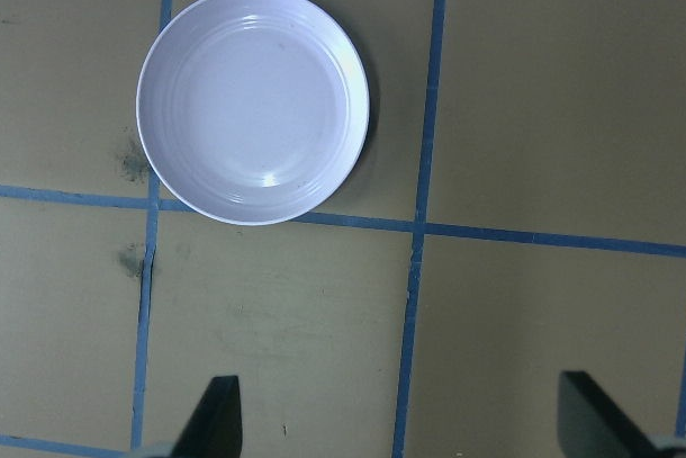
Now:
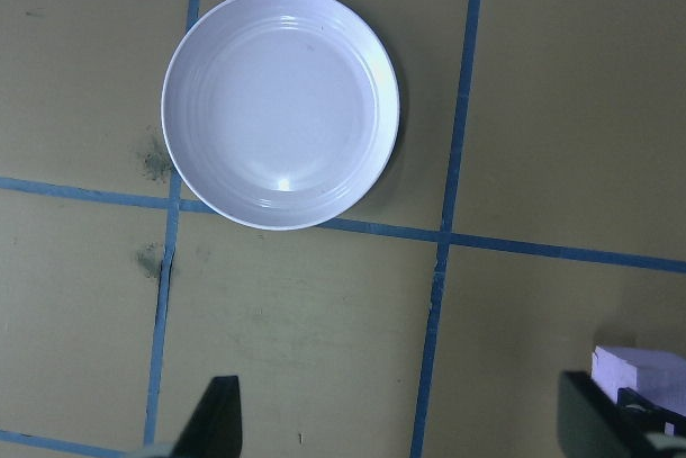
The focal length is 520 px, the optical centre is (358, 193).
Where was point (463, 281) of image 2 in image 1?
[439, 270]
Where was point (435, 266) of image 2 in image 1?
[411, 255]
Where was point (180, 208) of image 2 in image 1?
[159, 208]
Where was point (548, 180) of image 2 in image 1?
[518, 168]
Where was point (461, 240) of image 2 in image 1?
[435, 229]
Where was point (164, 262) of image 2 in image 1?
[145, 262]
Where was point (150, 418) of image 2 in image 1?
[136, 415]
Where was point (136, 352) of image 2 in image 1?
[121, 351]
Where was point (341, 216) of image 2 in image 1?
[316, 210]
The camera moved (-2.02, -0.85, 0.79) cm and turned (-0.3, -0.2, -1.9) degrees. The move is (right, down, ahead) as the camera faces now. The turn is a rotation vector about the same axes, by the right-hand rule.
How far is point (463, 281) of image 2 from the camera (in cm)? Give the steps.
Same point in image 1: (439, 270)
Lens distortion: small
Corrected for the turn = (439, 270) rotated by (0.3, 0.2, 1.9) degrees = (438, 270)
Parallax in x = 438 - 463 = -25 px
Pixels from centre = 438 - 358 = 80 px
Depth = (focal length × move right - pixels from centre × move ahead) / parallax = (520 × (-2.02) - 80 × 0.79) / (-25) = (-1050.4 - 63.2) / (-25) = -1113.6 / (-25) = 44.5 cm
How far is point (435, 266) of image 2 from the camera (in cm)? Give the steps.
Same point in image 1: (411, 255)
Lens distortion: small
Corrected for the turn = (411, 255) rotated by (0.3, 0.2, 1.9) degrees = (411, 254)
Parallax in x = 411 - 435 = -24 px
Pixels from centre = 411 - 358 = 53 px
Depth = (focal length × move right - pixels from centre × move ahead) / parallax = (520 × (-2.02) - 53 × 0.79) / (-24) = (-1050.4 - 41.87) / (-24) = -1092.27 / (-24) = 45.5 cm
